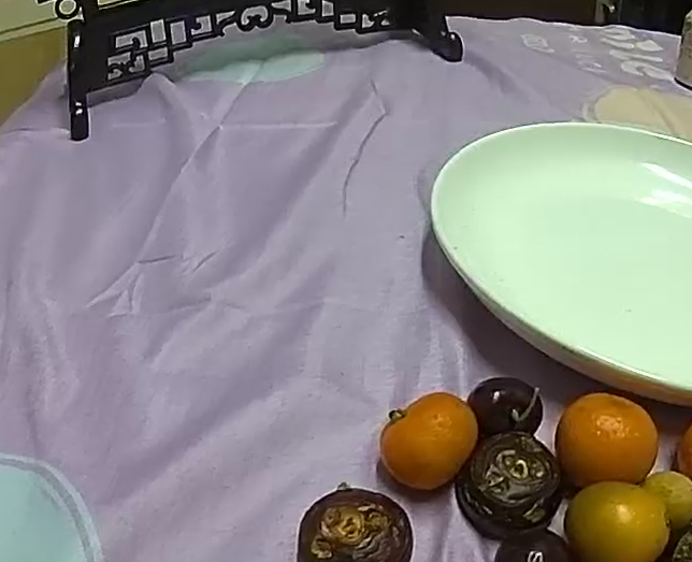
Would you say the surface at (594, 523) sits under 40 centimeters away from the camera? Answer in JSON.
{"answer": true}
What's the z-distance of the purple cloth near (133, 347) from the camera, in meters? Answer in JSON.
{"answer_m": 0.307}
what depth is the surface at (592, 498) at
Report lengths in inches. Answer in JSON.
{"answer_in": 7.9}
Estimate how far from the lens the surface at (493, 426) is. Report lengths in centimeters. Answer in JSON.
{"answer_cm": 24.3}
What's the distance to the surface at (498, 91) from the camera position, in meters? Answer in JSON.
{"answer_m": 0.569}
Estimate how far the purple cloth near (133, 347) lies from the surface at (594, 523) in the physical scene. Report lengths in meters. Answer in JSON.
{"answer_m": 0.221}
